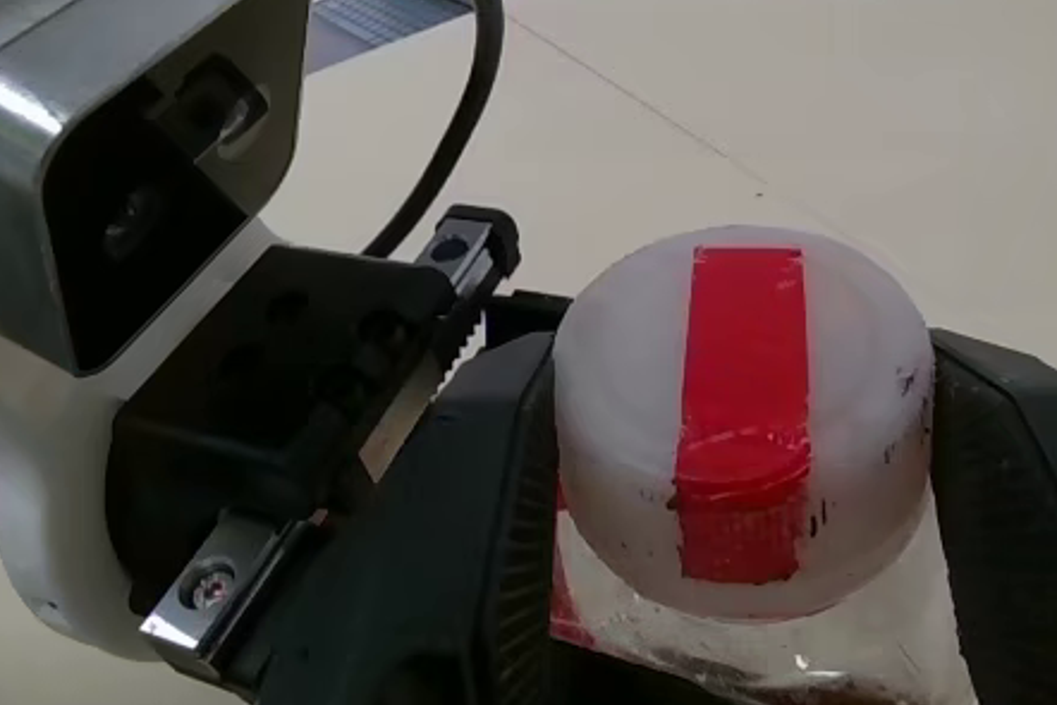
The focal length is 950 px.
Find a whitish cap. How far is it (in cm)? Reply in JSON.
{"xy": [742, 417], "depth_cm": 8.4}
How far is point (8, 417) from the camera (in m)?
0.118
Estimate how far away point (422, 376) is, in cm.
14.0
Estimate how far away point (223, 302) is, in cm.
14.2
